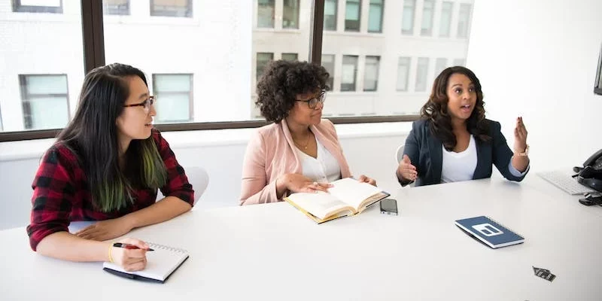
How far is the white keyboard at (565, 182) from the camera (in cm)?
213.9
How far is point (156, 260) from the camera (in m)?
1.178
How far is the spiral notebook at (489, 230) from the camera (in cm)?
151.0
